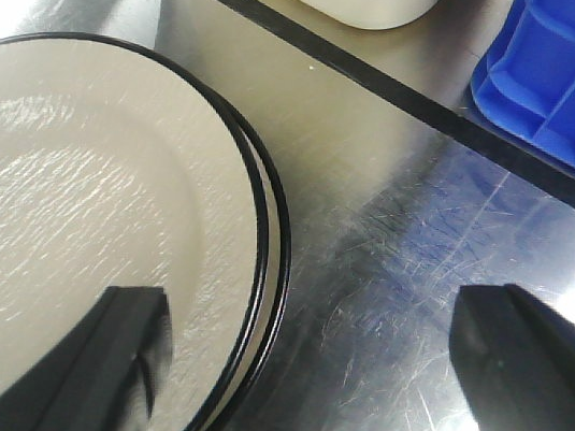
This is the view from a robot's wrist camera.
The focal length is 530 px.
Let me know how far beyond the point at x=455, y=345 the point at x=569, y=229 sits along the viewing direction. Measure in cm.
Just about 17.8 centimeters.
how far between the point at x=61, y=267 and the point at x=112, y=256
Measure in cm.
I get 2.3 centimeters.
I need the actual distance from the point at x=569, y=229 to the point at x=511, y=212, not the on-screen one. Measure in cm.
Just about 3.1 centimeters.
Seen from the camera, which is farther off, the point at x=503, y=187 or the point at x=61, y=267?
The more distant is the point at x=503, y=187.
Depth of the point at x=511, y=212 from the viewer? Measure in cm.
Somewhere near 29.4 centimeters.
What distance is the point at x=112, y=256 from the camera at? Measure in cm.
Around 24.8 centimeters.
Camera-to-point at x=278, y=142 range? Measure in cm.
Approximately 31.9 centimeters.
